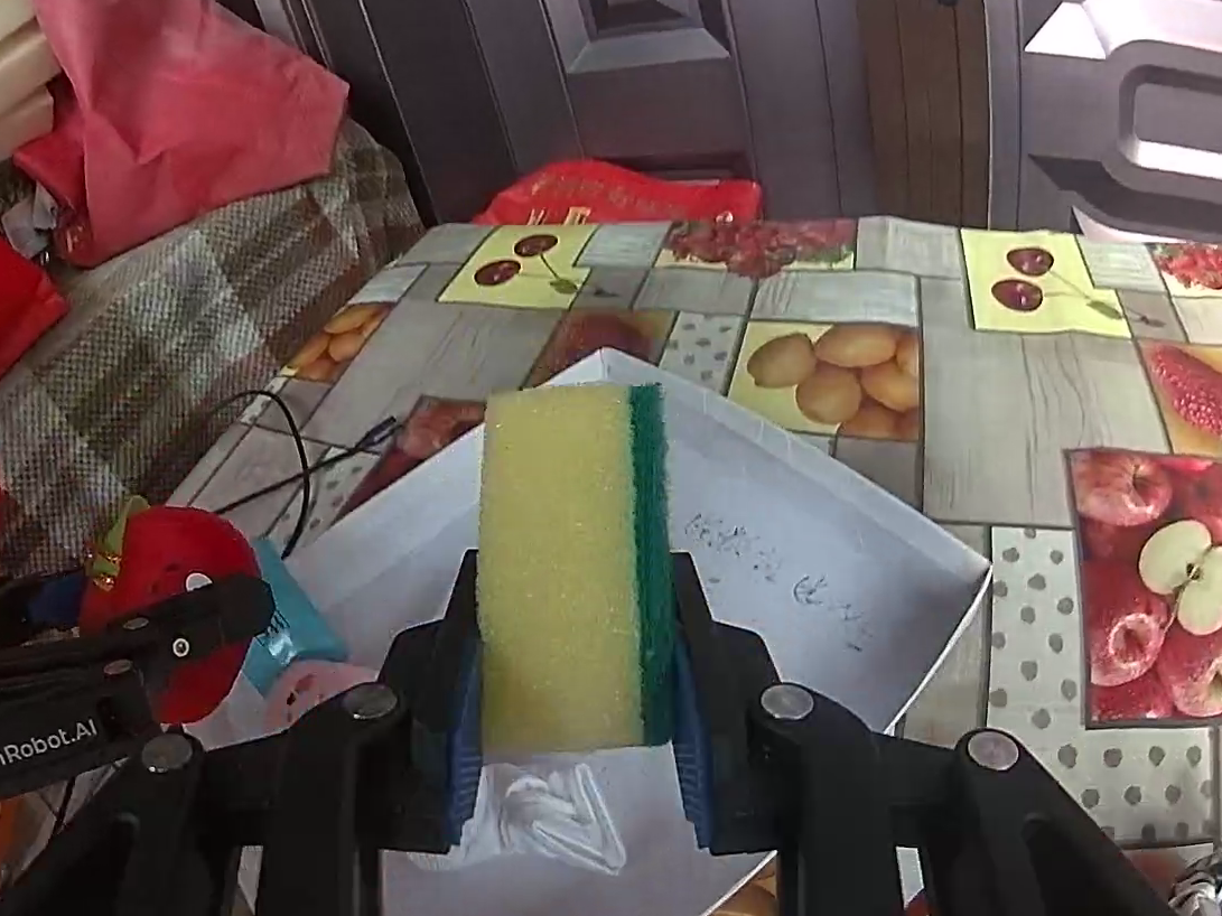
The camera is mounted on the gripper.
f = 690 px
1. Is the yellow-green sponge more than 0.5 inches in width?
yep
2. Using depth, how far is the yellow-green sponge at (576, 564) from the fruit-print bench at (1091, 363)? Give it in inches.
approximately 15.7 inches
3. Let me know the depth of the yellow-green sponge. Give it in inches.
approximately 4.1 inches
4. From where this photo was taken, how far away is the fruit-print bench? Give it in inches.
approximately 13.4 inches
